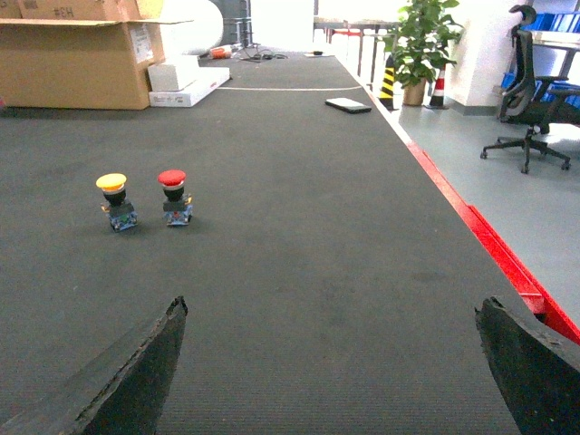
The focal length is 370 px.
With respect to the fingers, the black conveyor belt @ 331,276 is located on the right.
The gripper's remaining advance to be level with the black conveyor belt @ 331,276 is 287 mm.
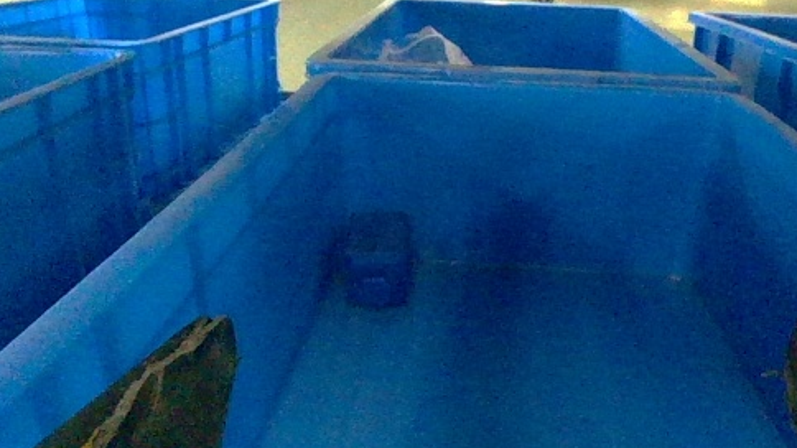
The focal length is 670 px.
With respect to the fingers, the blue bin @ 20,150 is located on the left.
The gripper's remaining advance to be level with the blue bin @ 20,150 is 301 mm.
